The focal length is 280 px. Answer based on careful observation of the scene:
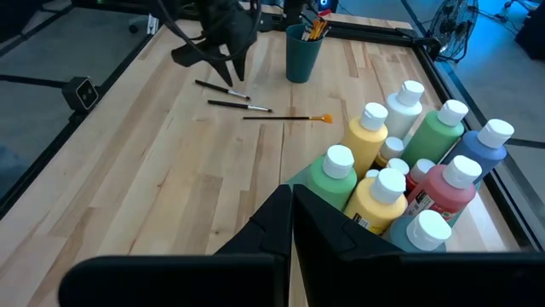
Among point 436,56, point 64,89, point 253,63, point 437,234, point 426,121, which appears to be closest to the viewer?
point 437,234

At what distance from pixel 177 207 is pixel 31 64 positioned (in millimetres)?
2341

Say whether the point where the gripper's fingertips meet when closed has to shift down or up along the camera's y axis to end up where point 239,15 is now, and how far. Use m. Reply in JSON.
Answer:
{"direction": "up", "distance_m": 0.225}

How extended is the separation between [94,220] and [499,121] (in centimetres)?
52.5

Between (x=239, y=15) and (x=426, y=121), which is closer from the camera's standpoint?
(x=426, y=121)

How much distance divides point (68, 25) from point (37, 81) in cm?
83.5

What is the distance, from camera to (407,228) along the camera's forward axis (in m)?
0.238

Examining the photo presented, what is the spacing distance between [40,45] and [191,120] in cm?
242.9

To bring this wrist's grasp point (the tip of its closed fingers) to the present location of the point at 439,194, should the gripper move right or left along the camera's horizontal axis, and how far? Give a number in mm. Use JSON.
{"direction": "right", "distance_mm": 160}

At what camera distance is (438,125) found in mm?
353

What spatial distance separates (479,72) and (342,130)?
2724 mm

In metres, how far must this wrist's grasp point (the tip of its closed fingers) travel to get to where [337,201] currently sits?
0.187

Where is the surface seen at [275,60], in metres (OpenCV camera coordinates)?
(0.010, -0.226, 0.690)

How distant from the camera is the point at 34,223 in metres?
0.360

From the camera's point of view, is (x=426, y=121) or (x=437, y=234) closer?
(x=437, y=234)

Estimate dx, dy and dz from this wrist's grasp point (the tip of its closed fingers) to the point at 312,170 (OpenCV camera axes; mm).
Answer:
(32, 1, 176)

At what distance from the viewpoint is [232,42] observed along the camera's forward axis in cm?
44.6

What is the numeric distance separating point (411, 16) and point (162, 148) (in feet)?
12.349

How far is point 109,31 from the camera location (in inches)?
93.45

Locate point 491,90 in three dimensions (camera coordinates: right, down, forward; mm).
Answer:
(1867, -506, 2315)

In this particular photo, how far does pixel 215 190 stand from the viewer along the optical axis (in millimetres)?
421

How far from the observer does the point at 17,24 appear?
2116 mm

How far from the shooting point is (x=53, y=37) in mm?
2231

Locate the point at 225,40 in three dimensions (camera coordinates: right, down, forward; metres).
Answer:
(-0.076, -0.180, 0.451)

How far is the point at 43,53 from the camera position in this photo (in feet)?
6.773

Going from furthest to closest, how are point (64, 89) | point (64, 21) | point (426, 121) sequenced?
point (64, 21), point (64, 89), point (426, 121)
